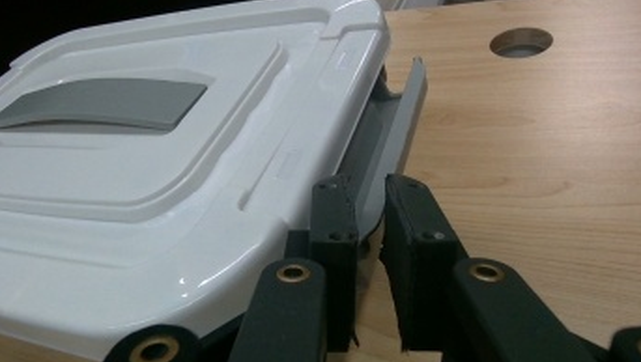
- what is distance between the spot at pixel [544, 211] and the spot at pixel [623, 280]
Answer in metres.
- approximately 0.051 metres
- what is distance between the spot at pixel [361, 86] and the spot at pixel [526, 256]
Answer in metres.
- approximately 0.135 metres
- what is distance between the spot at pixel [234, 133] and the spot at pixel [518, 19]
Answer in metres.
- approximately 0.331 metres
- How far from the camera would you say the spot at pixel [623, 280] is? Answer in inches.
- approximately 7.4 inches
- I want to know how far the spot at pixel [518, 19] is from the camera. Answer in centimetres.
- approximately 36.9 centimetres
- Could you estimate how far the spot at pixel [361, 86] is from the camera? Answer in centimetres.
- approximately 14.8 centimetres
